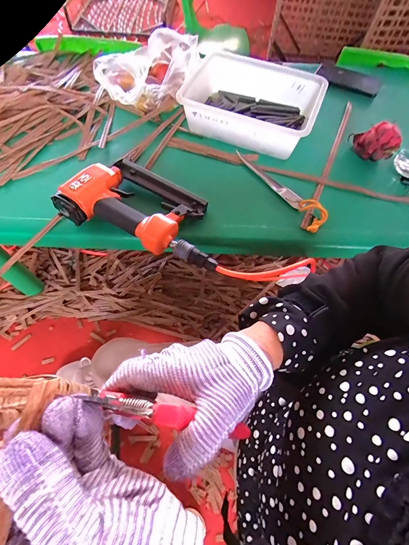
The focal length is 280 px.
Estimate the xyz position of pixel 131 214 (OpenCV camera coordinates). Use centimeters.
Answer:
(-11.8, -9.3, 44.7)

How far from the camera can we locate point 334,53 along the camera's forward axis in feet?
4.882

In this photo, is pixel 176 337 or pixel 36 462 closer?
pixel 36 462

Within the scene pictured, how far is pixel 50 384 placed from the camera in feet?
0.468

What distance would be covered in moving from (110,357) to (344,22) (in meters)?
1.936

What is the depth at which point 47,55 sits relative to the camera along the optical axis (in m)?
0.687

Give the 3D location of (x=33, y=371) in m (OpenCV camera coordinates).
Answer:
(-0.499, 0.289, 0.805)

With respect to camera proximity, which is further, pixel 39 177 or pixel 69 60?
pixel 69 60

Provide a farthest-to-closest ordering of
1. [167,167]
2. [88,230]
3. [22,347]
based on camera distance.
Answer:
1. [22,347]
2. [167,167]
3. [88,230]

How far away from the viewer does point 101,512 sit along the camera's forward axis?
4.89 inches

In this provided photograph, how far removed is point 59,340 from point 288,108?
885 mm

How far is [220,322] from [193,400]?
698 millimetres

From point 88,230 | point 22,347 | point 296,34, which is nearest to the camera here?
point 88,230

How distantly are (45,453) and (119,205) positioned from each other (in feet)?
1.270

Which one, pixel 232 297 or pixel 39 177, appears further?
pixel 232 297

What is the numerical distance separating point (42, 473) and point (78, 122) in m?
0.647

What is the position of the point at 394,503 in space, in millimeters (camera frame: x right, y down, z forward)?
(105, 128, 153)

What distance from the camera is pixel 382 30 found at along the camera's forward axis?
111.4cm

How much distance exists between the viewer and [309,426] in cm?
22.6

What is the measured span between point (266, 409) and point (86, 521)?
0.293 m

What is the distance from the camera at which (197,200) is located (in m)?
0.481

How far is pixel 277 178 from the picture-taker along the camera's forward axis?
1.781 feet

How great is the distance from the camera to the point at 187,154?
565 millimetres
